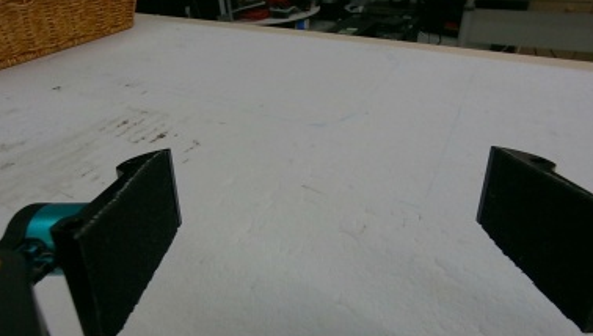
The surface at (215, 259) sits 16.1 centimetres from the camera.
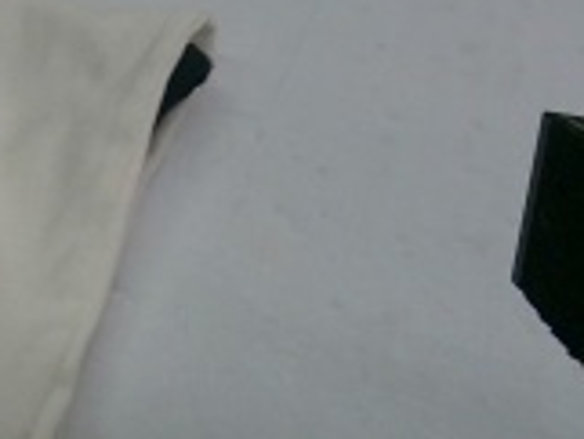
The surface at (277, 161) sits 22.6 centimetres from the camera.
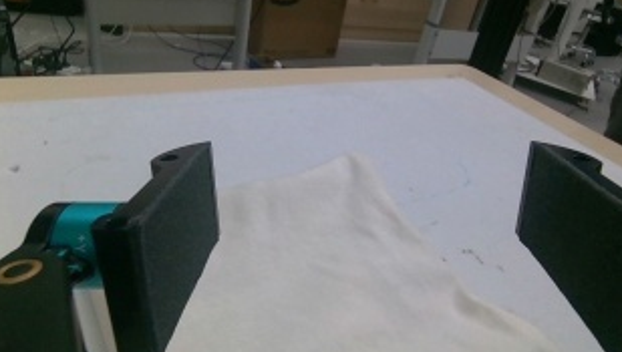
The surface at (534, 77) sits 274.7 centimetres from the camera.
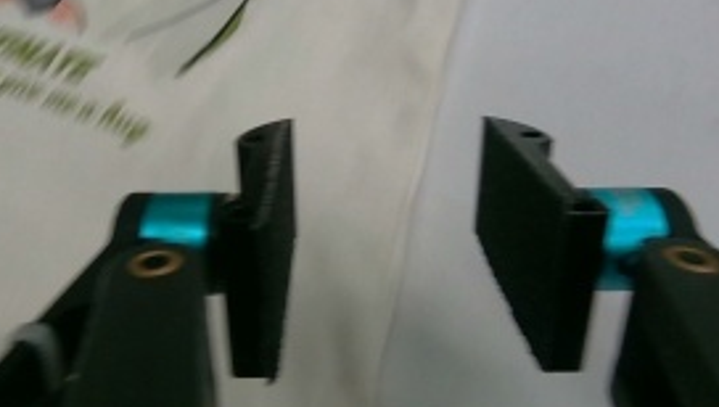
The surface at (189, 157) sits 16.5 centimetres from the camera.
